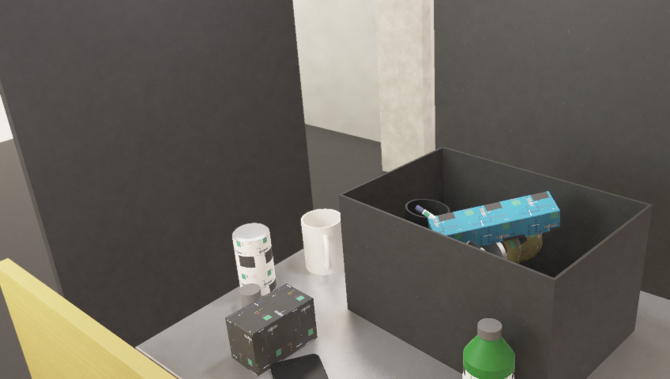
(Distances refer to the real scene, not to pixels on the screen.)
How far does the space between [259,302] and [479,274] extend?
0.358 m

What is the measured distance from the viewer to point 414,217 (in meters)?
1.026

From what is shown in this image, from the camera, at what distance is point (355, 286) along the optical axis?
1.095 metres

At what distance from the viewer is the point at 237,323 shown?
99.2 centimetres

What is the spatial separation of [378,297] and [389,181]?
0.644 ft

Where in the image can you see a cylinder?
[249,294]

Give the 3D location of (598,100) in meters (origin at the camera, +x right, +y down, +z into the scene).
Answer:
(0.527, -0.178, 1.314)

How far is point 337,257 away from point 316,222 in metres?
0.086

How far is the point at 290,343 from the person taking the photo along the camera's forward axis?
1029 millimetres

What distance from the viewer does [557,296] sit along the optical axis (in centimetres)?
80.0

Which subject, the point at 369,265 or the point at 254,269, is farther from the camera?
the point at 254,269

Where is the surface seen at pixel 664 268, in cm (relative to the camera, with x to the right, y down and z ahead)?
(67.5, 16.1, 134.5)

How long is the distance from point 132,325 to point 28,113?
19.21 inches

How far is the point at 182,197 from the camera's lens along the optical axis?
1.359m

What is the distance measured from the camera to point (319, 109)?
4.656 m

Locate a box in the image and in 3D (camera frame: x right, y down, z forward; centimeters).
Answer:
(500, 220), at (24.3, 4.6, 96.7)

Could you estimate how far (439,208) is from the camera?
1.074 meters

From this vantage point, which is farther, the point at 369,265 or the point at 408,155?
the point at 408,155

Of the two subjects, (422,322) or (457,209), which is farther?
(457,209)
